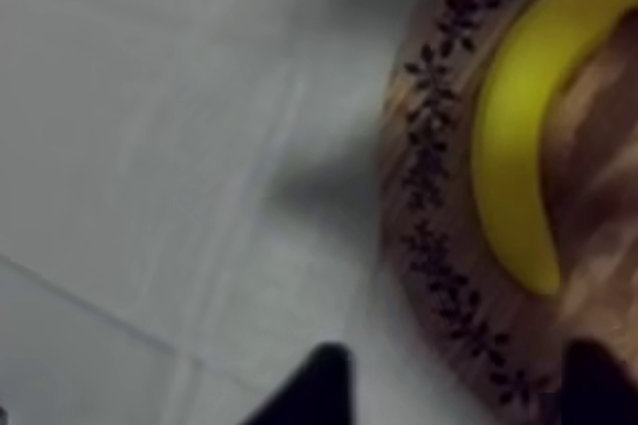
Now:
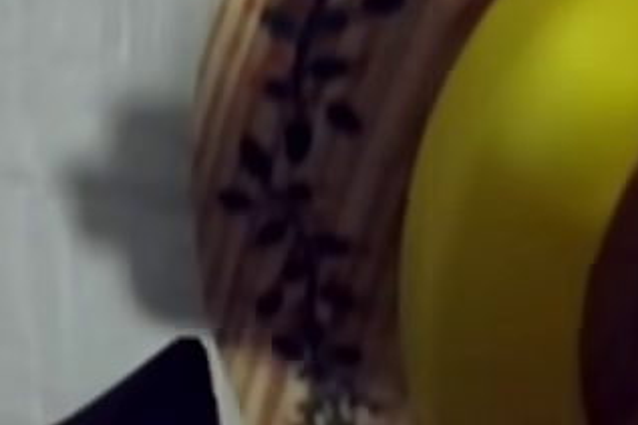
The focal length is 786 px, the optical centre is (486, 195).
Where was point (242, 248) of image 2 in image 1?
[409, 89]
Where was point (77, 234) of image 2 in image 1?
[318, 82]
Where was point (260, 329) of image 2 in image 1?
[404, 128]
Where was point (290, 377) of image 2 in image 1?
[410, 155]
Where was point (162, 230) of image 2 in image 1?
[365, 86]
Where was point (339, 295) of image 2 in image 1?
[445, 117]
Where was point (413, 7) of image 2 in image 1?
[505, 7]
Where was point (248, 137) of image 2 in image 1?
[427, 44]
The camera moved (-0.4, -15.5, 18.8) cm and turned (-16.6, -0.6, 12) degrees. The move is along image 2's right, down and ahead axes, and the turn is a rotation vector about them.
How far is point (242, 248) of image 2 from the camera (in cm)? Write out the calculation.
Match in image 1: (409, 89)
Lens distortion: too large to triangulate
Estimated depth ≈ 15.2 cm
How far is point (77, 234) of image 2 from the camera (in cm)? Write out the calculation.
Match in image 1: (318, 82)
Lens distortion: too large to triangulate
Estimated depth ≈ 16.9 cm
